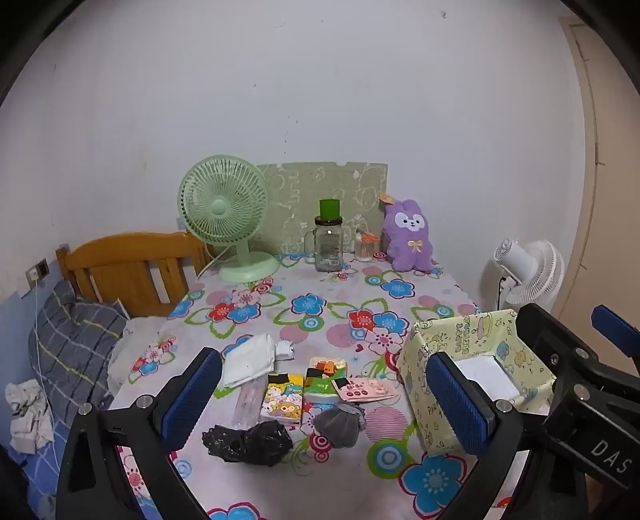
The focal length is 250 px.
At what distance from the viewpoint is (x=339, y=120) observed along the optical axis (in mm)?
592

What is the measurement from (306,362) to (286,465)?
0.571ft

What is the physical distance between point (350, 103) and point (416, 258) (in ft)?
1.574

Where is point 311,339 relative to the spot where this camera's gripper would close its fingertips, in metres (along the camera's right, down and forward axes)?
(-0.019, 0.071, 0.293)

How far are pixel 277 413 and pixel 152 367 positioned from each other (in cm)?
25.8

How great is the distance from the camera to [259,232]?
0.744m

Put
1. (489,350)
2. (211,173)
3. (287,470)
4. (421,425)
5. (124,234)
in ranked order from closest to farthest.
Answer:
(287,470) < (421,425) < (489,350) < (211,173) < (124,234)

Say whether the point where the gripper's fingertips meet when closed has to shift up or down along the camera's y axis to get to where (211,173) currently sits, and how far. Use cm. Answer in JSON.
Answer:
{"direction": "up", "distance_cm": 25.7}

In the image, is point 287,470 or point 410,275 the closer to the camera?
point 287,470

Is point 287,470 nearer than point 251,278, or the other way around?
point 287,470

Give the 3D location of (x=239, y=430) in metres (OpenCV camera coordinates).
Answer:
(-0.100, 0.181, 0.243)

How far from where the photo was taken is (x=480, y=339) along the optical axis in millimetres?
318

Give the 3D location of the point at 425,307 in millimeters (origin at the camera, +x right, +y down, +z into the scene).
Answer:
(222, 60, 497)

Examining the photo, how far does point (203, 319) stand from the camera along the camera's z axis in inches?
18.56

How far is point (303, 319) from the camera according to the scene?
1.560 ft

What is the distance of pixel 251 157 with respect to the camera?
63.2cm

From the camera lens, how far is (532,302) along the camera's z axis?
57.0 centimetres

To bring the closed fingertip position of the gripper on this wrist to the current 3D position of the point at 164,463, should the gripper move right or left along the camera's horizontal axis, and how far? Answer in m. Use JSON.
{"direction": "left", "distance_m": 0.043}

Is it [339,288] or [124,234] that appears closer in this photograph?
[339,288]

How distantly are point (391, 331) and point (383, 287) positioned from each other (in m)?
0.163

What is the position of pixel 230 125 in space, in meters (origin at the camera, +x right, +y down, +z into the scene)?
(-0.269, -0.451, 0.580)

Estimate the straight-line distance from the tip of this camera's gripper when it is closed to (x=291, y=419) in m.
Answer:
0.190

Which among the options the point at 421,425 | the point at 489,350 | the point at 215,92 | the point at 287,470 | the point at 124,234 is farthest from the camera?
the point at 124,234

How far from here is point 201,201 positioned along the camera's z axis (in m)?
0.466

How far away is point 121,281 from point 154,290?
0.171 meters

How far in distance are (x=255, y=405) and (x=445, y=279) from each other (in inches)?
21.92

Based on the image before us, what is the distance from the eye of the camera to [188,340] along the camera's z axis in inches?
16.22
